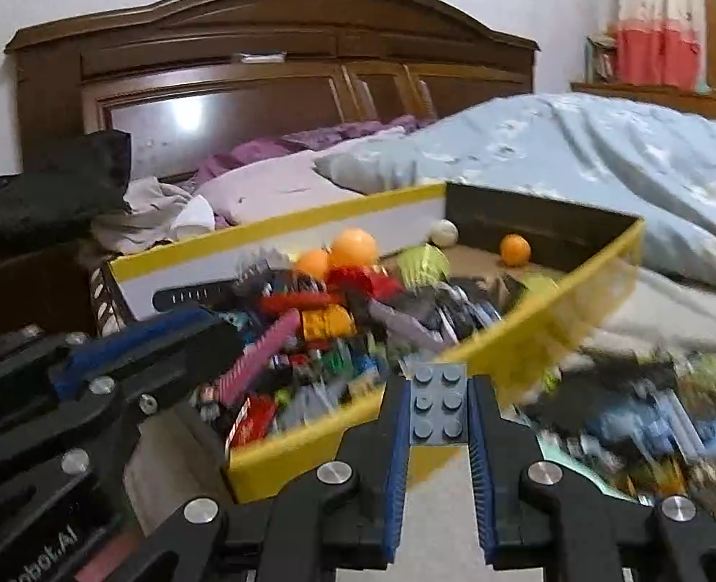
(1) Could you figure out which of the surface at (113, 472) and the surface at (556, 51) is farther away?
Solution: the surface at (556, 51)
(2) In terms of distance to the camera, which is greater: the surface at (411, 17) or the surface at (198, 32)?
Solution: the surface at (411, 17)
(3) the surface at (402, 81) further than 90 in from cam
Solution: no
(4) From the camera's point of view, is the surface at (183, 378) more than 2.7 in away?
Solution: yes
